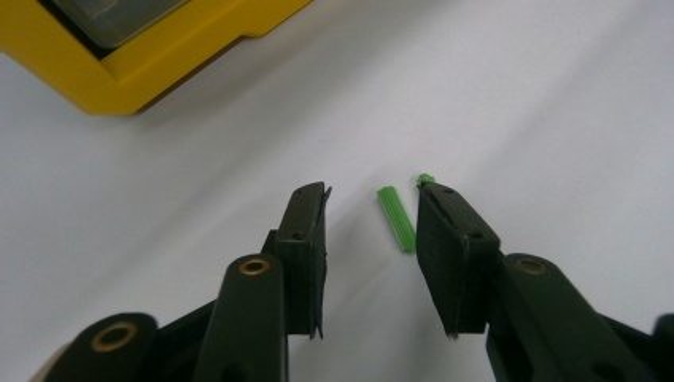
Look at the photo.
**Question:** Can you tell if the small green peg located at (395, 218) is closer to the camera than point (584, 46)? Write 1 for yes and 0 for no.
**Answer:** 1

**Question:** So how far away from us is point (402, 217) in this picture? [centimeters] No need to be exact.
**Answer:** It's roughly 12 centimeters from the lens.

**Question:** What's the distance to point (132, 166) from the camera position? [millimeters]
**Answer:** Estimated at 142 millimeters.

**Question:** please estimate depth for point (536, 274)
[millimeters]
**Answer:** Approximately 66 millimeters.

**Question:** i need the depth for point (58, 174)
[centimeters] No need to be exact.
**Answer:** 14 centimeters, roughly.

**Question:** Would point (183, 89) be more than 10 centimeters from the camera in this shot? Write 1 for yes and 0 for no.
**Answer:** 1

